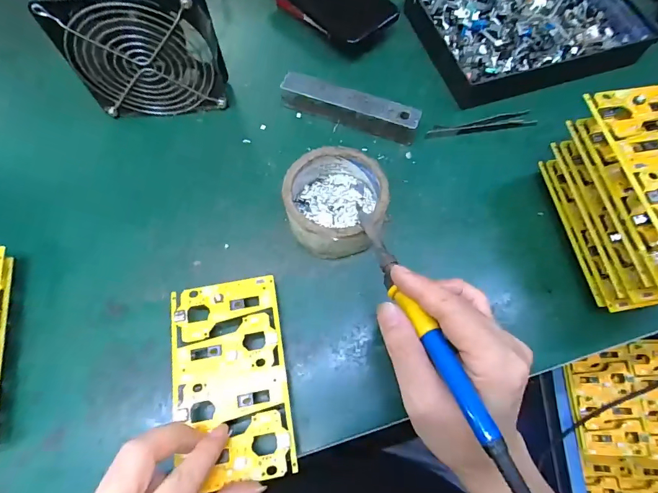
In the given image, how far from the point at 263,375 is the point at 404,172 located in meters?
0.223

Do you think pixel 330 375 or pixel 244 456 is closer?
pixel 244 456

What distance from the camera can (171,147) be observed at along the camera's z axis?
1.273 feet

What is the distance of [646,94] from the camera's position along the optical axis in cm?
27.3

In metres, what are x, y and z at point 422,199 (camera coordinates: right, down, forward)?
(0.088, -0.044, 0.362)

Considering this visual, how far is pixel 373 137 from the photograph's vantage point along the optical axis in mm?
389

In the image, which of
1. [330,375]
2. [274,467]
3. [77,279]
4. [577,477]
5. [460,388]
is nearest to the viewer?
[460,388]

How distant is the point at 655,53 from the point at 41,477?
723 mm

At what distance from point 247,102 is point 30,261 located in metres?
0.239

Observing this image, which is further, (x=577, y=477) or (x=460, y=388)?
(x=577, y=477)

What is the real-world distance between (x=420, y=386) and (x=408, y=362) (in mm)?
15

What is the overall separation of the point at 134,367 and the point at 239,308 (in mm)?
92

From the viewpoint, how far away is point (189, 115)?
0.398 m

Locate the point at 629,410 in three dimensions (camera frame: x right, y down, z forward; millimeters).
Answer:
(390, 213, 486)

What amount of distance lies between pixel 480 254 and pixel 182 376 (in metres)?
0.257

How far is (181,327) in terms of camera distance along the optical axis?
298 millimetres

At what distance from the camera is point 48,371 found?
305mm

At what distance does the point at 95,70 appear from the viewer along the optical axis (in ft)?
1.144

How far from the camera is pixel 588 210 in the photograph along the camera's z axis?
301 mm

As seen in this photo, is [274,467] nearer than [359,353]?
Yes

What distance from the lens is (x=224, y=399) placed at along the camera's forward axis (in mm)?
278

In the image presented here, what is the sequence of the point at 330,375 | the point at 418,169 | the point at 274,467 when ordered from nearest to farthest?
the point at 274,467 < the point at 330,375 < the point at 418,169

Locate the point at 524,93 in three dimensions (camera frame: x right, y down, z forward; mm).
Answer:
(206, -161, 400)
